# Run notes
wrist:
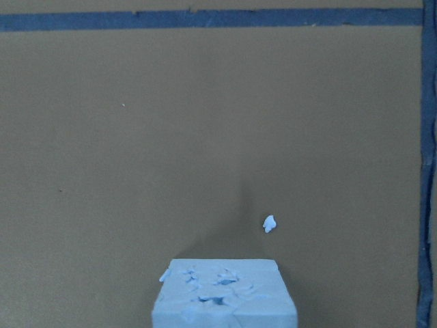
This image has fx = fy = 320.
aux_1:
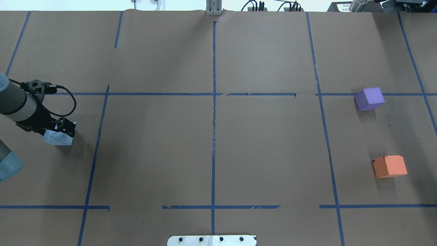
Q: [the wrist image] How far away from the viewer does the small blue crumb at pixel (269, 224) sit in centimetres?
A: 18.7 cm.
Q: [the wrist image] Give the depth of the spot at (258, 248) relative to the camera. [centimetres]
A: 18.9 cm.
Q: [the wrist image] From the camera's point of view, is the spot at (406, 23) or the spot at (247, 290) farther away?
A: The spot at (406, 23).
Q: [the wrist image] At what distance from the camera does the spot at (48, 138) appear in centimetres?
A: 18.6 cm.
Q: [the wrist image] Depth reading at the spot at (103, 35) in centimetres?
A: 18.2 cm.
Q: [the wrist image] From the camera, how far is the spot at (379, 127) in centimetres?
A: 18.5 cm.
